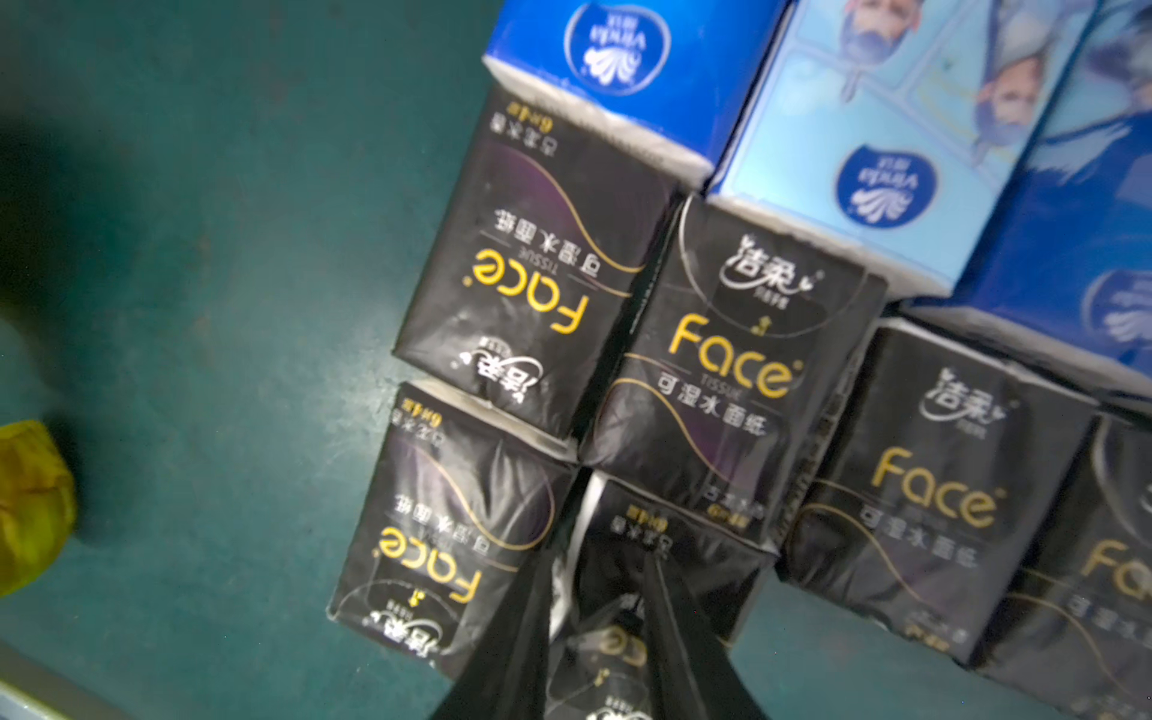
If the black tissue packet at 758,316 rolls and bumps the black Face packet at 474,478, does the black Face packet at 474,478 get pushed left or right as the camera sees it?
left
If the photo were cut along a vertical line running between the black Face packet at 474,478 and the black tissue packet at 758,316, which piece would hold the black Face packet at 474,478, the right or left one?
left
If the photo is trimmed a little at a time from the bottom, which of the black Face packet at 474,478 or the black tissue packet at 758,316 gets cut off first?
the black Face packet
